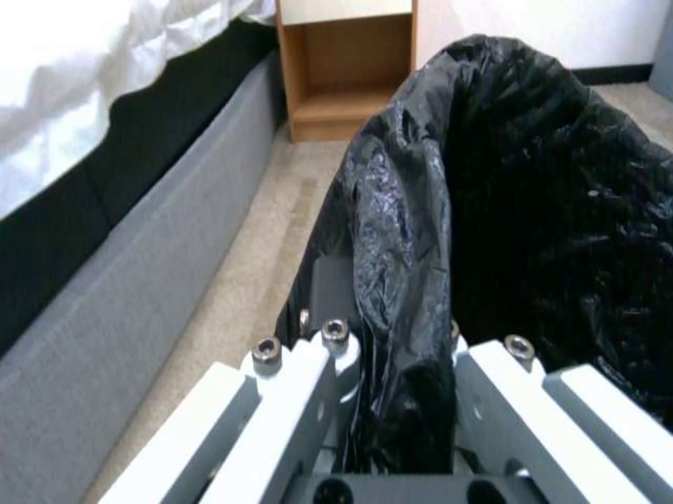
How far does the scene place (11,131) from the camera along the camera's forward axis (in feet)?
0.981

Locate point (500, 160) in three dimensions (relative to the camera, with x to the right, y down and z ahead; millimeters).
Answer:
(85, -35, 177)

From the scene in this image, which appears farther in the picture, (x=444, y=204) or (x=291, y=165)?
(x=291, y=165)

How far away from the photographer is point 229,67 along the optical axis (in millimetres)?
861

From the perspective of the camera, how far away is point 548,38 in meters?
1.186

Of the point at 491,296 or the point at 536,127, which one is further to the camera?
the point at 491,296

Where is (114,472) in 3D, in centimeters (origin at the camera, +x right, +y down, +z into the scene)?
(-30.2, 22.6, 45.7)

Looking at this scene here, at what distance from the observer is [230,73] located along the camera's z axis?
2.827 ft

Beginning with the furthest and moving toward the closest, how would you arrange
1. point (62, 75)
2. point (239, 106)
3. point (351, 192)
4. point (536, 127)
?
point (239, 106) → point (62, 75) → point (536, 127) → point (351, 192)

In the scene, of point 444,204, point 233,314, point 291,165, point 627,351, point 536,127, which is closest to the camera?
point 444,204

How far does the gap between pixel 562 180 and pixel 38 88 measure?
0.428 meters

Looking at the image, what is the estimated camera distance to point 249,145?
89.9 centimetres

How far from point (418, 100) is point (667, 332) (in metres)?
0.178

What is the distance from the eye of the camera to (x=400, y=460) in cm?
9.0

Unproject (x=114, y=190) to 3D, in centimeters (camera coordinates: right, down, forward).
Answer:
(-32.8, -6.8, 49.8)

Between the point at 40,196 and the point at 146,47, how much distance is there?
0.200 m

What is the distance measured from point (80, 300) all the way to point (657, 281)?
1.809 ft

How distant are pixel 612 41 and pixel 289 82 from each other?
1.116m

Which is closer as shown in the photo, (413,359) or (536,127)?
(413,359)

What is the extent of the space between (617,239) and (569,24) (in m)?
1.299

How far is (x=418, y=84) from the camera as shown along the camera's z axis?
13.2 cm

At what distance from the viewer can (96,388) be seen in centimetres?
44.3

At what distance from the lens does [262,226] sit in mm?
827
